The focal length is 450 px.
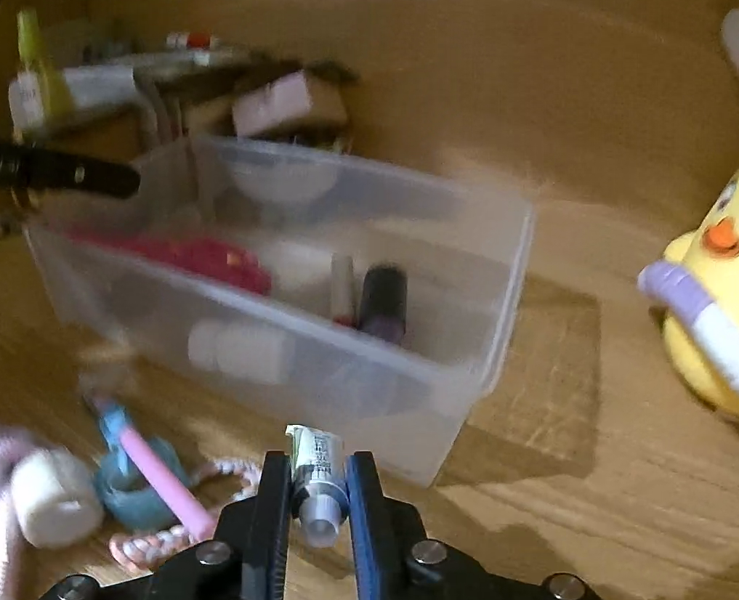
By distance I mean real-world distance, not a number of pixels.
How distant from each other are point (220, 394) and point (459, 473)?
126 mm

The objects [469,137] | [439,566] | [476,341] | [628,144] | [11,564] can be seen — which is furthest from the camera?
[469,137]

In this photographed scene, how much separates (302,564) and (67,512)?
9.7cm

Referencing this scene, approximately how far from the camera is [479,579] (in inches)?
2.69

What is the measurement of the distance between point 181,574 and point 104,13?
0.602 m

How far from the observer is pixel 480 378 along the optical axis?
142 millimetres

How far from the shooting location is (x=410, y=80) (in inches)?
13.74

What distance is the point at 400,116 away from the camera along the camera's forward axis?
1.217 feet

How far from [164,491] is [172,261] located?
5.58 inches

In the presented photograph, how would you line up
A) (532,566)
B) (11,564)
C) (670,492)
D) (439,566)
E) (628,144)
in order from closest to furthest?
(439,566), (11,564), (532,566), (670,492), (628,144)

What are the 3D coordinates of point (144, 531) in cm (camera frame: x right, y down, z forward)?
(-8.8, 9.0, 14.4)

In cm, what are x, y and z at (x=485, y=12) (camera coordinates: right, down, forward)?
(9.7, -22.7, 29.2)

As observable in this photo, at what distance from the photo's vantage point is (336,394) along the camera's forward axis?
173mm

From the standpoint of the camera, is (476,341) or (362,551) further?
(476,341)

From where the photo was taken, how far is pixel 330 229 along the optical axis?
1.057 ft

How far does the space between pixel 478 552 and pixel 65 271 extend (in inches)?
10.06

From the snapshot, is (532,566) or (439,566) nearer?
(439,566)

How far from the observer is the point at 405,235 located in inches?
11.83

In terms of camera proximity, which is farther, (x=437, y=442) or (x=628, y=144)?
(x=628, y=144)

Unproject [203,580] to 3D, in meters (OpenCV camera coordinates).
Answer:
(-0.028, 0.048, 0.063)

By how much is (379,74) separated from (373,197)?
0.142m

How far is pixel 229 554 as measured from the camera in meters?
0.070

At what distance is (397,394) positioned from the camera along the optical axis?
0.519ft
